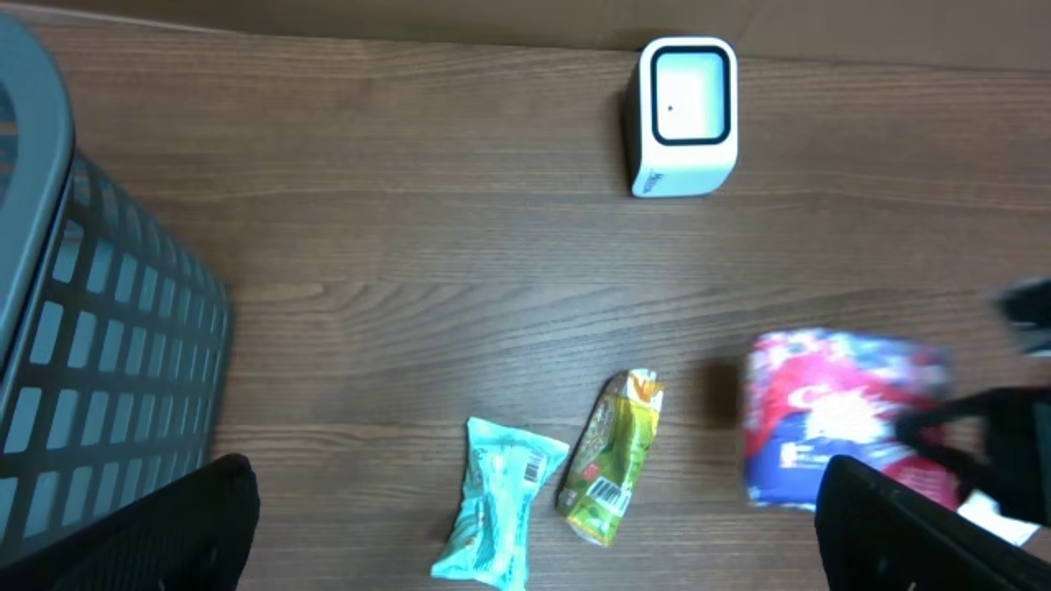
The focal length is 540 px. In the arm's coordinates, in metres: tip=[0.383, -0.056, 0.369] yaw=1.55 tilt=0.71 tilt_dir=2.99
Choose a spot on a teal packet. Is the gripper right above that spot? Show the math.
Teal packet: at (516, 458)
Spot straight below the gripper: (477, 441)
Offset right in the picture ≈ 0.031 m
Offset up in the picture ≈ -0.013 m
Picture right, in the arm's axes = (cos(yaw), sin(yaw)) = (cos(1.55), sin(1.55)) = (0.021, 1.000)
Picture up, in the arm's axes = (-sin(yaw), cos(yaw)) = (-1.000, 0.021)
Move = offset right × picture right + offset up × picture up = 0.031 × (0.021, 1.000) + (-0.013) × (-1.000, 0.021) = (0.014, 0.031) m
New position = tip + move = (0.383, -0.056) + (0.014, 0.031) = (0.397, -0.025) m
Length of the move = √(0.014² + 0.031²) = 0.034 m
Lined up (within 0.02 m)? 0.034 ≥ 0.02, so no
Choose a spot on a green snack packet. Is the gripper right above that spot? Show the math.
Green snack packet: at (621, 426)
Spot straight below the gripper: (477, 441)
Offset right in the picture ≈ 0.115 m
Offset up in the picture ≈ 0.013 m
Picture right, in the arm's axes = (cos(yaw), sin(yaw)) = (cos(1.55), sin(1.55)) = (0.021, 1.000)
Picture up, in the arm's axes = (-sin(yaw), cos(yaw)) = (-1.000, 0.021)
Move = offset right × picture right + offset up × picture up = 0.115 × (0.021, 1.000) + 0.013 × (-1.000, 0.021) = (-0.011, 0.115) m
New position = tip + move = (0.383, -0.056) + (-0.011, 0.115) = (0.372, 0.059) m
Length of the move = √((-0.011)² + 0.115²) = 0.116 m
Lined up (within 0.02 m)? 0.116 ≥ 0.02, so no
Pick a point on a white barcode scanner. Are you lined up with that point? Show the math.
White barcode scanner: at (680, 99)
Spot straight below the gripper: (477, 441)
Offset right in the picture ≈ 0.165 m
Offset up in the picture ≈ 0.292 m
Picture right, in the arm's axes = (cos(yaw), sin(yaw)) = (cos(1.55), sin(1.55)) = (0.021, 1.000)
Picture up, in the arm's axes = (-sin(yaw), cos(yaw)) = (-1.000, 0.021)
Move = offset right × picture right + offset up × picture up = 0.165 × (0.021, 1.000) + 0.292 × (-1.000, 0.021) = (-0.289, 0.171) m
New position = tip + move = (0.383, -0.056) + (-0.289, 0.171) = (0.094, 0.115) m
Length of the move = √((-0.289)² + 0.171²) = 0.336 m
Lined up (within 0.02 m)? 0.336 ≥ 0.02, so no
